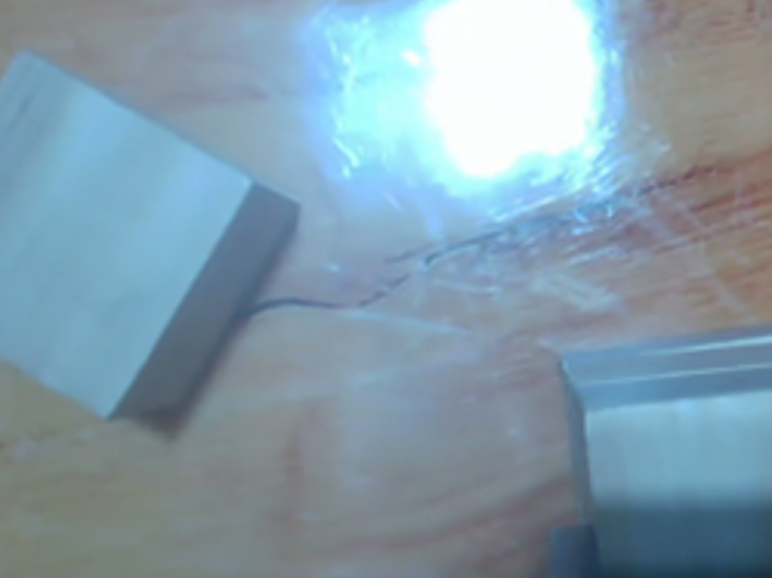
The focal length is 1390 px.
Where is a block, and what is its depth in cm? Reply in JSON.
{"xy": [94, 239], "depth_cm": 30.3}
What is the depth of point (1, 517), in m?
0.358
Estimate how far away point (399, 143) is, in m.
0.365
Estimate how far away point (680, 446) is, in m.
0.189
